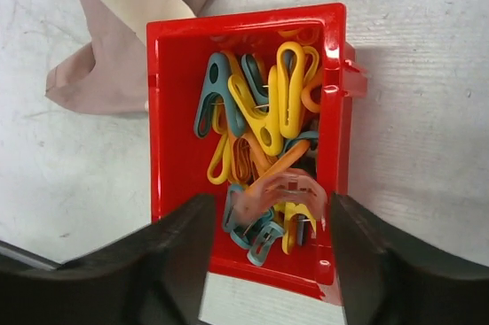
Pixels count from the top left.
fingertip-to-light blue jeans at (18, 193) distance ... light blue jeans not found
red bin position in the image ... (168, 119)
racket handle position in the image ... racket handle not visible
